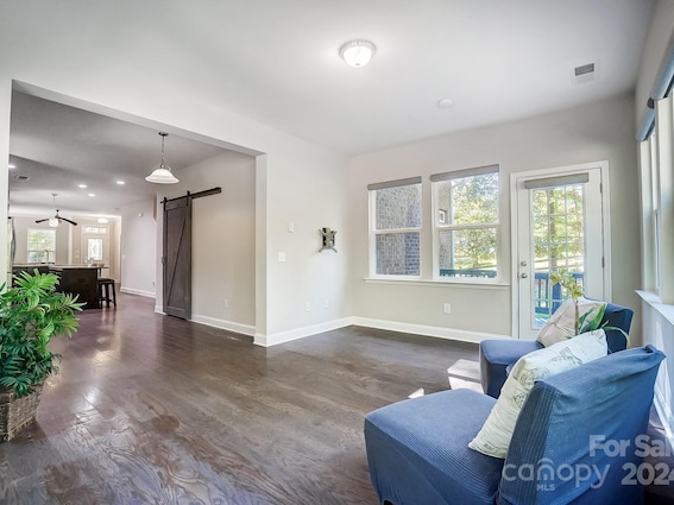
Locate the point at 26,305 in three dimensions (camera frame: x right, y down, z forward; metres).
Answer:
(-1.86, 0.32, 2.07)

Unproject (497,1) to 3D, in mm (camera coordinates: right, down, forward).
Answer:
(997, -1562, 2200)

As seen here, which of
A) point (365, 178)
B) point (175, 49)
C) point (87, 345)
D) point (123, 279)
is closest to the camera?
point (175, 49)

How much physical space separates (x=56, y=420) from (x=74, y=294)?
631 cm

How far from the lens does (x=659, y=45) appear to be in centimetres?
232

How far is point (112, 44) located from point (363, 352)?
361 cm

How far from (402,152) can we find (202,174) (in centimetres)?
327

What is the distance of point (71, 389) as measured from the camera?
9.46 ft

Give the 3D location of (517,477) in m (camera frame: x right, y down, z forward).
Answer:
(0.51, 0.63, 0.99)

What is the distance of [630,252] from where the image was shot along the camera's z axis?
3587 mm

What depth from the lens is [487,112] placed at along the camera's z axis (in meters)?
3.94

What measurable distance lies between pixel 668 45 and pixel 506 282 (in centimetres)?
271

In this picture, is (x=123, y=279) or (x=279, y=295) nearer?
(x=279, y=295)

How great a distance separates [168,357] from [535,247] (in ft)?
14.2

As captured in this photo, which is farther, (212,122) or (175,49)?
(212,122)

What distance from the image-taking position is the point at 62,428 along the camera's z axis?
7.30 ft

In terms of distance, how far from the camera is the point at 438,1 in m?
2.18

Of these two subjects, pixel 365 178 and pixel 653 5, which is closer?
pixel 653 5

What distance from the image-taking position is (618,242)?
365 cm

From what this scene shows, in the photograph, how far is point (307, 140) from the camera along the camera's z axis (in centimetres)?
490

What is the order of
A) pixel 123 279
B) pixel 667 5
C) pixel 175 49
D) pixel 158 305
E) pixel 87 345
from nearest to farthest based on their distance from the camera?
pixel 667 5, pixel 175 49, pixel 87 345, pixel 158 305, pixel 123 279

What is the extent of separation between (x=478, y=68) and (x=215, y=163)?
4030 millimetres

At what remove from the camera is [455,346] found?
4.24 metres
